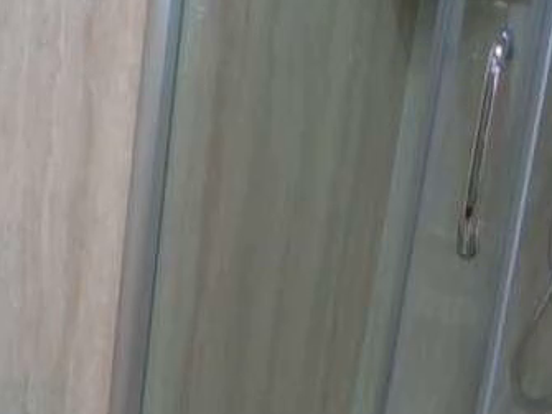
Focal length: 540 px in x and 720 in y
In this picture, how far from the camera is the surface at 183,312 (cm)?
68.9 cm.
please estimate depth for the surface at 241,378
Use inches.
26.0 in.
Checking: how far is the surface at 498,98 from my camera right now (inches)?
20.4 in.
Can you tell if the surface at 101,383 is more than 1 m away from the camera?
No.
